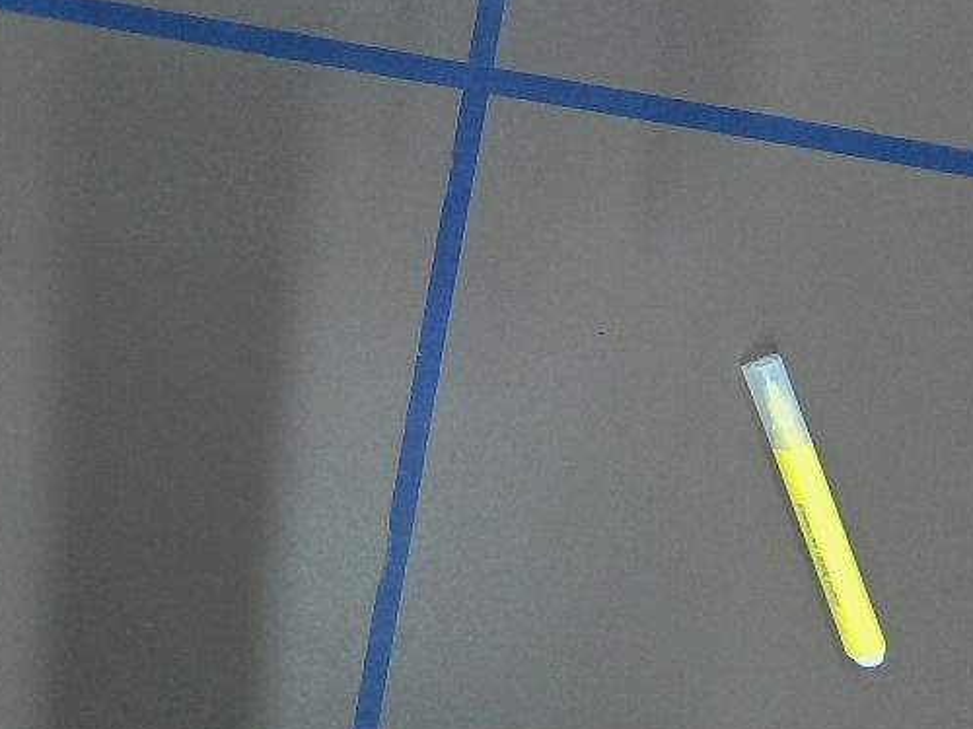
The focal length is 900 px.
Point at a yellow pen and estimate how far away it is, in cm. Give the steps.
Location: (814, 508)
Edges: (760, 358), (872, 667)
Apparent size = √((872 − 760)² + (667 − 358)²) = 329 px
Physical size ≈ 14.0 cm
Distance = focal length × physical size / apparent size = 900 × 14.0 / 329 = 38.3 cm
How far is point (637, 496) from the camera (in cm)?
37.0
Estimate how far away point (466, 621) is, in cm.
37.4
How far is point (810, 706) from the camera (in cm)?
38.3
